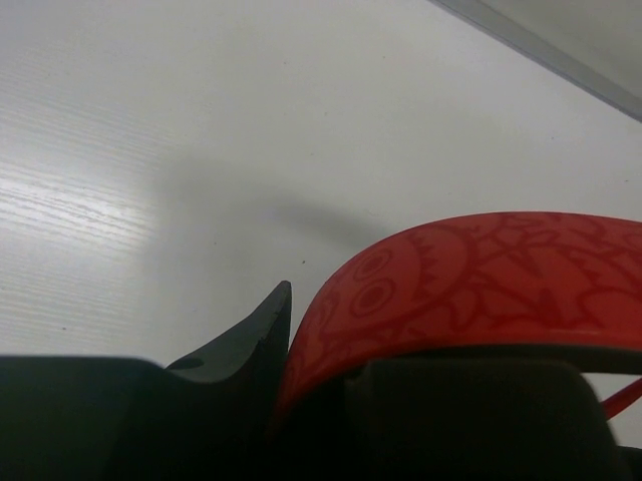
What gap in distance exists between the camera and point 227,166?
315 mm

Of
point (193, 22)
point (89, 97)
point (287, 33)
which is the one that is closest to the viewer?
point (89, 97)

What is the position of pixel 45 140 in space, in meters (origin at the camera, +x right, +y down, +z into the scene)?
(-0.190, -0.072, 0.269)

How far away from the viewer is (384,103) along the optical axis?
14.28 inches

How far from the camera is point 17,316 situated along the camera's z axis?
0.887 feet

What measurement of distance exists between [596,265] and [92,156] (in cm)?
30.9

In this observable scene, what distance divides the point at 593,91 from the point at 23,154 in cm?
57.6

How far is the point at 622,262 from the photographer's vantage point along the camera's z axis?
0.198 feet

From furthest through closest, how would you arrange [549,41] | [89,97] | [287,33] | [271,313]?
[549,41] > [287,33] > [89,97] > [271,313]

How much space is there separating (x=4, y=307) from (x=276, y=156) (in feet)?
0.732

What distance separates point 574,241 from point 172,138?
0.959ft

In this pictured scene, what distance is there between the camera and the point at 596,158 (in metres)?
0.473

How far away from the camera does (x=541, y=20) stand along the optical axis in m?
0.418

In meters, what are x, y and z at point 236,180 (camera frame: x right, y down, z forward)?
(-0.068, -0.051, 0.318)

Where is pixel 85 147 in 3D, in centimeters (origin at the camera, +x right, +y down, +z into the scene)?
(-16.8, -6.9, 27.8)

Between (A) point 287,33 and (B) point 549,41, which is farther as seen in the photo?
(B) point 549,41

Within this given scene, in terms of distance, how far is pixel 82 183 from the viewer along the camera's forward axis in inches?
10.99

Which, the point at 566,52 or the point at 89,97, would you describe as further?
the point at 566,52

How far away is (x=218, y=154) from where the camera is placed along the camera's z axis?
31.2 cm

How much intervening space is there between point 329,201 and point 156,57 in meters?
0.175

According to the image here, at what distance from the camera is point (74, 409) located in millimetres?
34

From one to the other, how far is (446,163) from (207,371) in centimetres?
37.0
